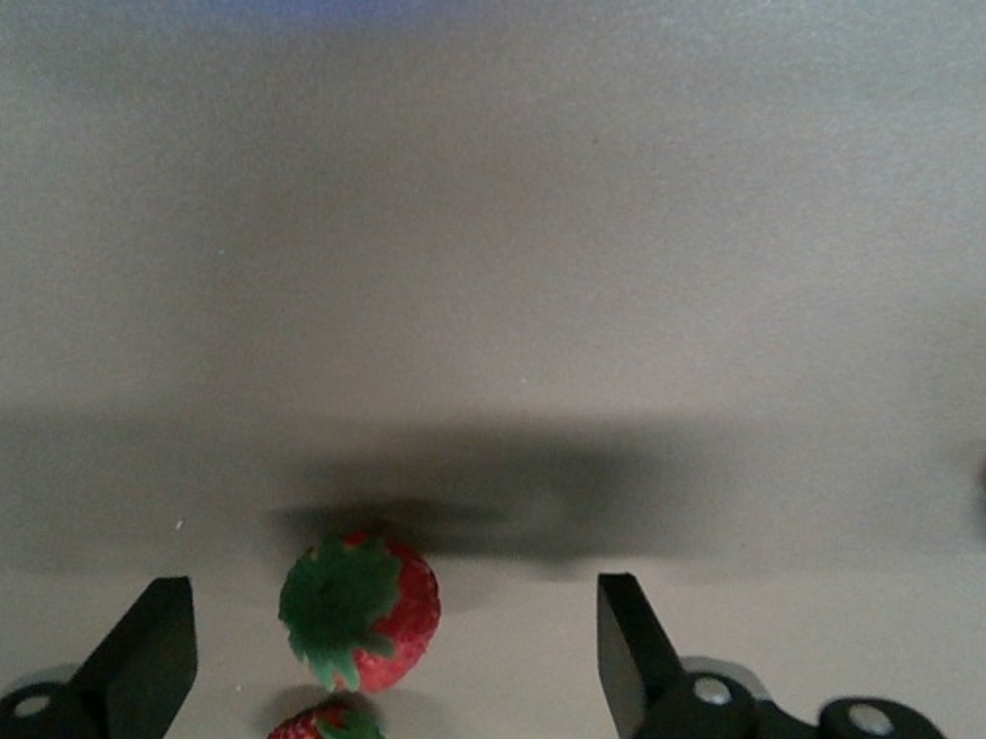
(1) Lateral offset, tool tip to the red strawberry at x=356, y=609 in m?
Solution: left 0.007 meters
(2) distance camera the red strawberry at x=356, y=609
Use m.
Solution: 0.151 meters
